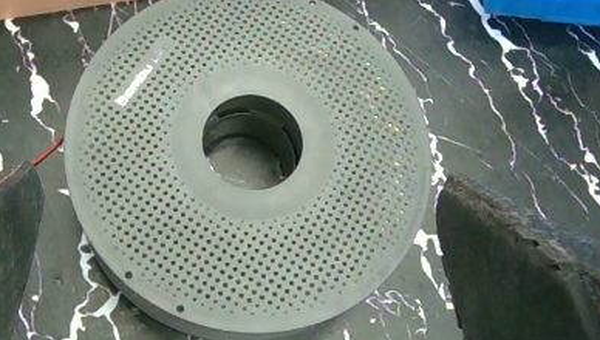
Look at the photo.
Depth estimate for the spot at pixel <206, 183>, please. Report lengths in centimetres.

34.8

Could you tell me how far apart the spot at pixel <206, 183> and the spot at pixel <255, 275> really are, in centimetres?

5.4

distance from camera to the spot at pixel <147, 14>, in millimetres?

370

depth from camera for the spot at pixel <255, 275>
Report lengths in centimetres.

33.8

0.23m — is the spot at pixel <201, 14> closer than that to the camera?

Nope.

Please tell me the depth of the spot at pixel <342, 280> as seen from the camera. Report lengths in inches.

13.6

